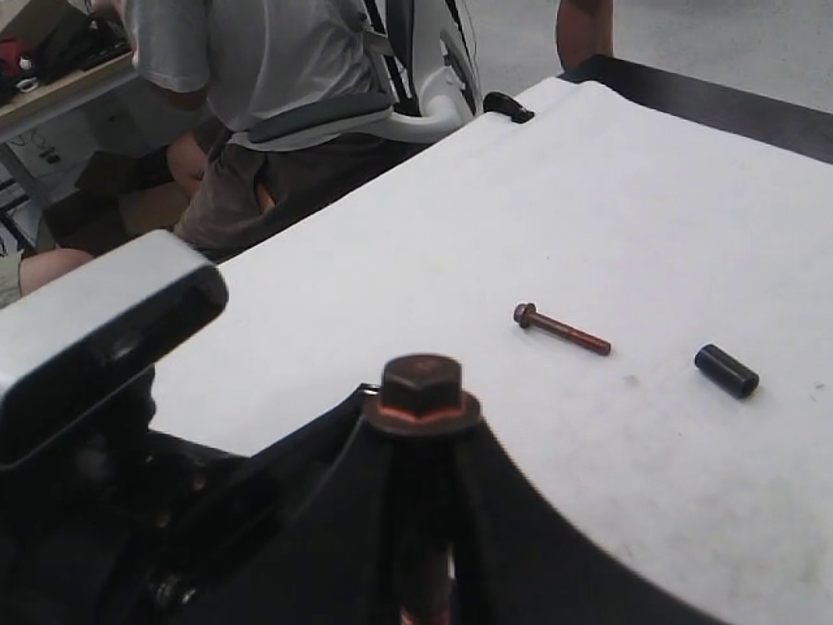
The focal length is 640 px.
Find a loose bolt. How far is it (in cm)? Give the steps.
Pixel: (559, 330)
Endpoints: (514, 311), (609, 344)
Size in the image = √((609 − 514)² + (344 − 311)²) = 101 px
Physical size ≈ 7.2 cm
Depth = focal length × physical size ÷ size in the image = 640 × 7.2 ÷ 101 = 45.6 cm
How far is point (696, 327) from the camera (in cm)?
43.2
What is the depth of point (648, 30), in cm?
241.0
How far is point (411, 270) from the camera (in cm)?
57.3
